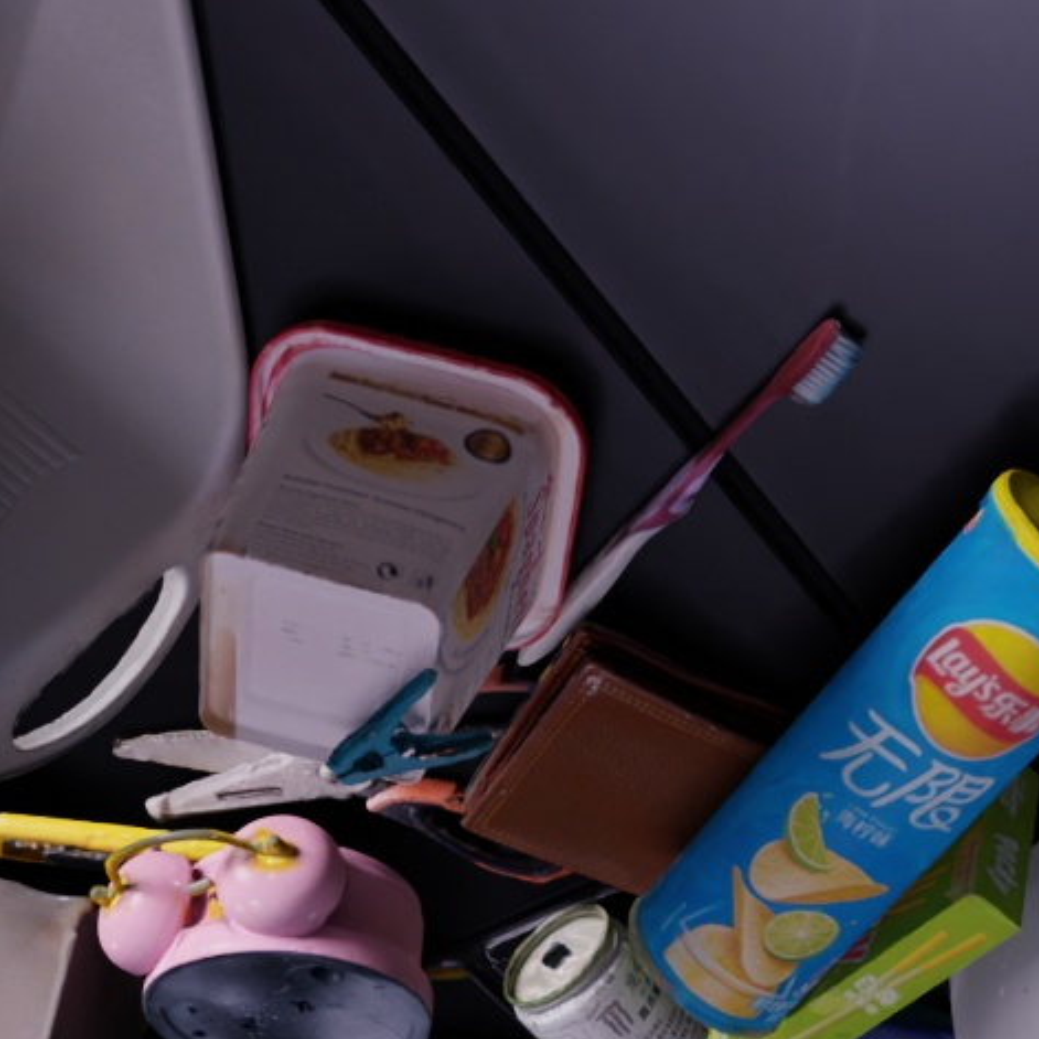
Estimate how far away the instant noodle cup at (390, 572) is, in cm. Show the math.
Opposite edges: (431, 348), (320, 765)
Real span ≈ 14.2 cm
Span in pixels = √((431 − 320)² + (765 − 348)²) = 432 px
Focal length ≈ 2020 px
Depth = focal length × real span / span in pixels = 2020 × 14.2 / 432 = 66.4 cm
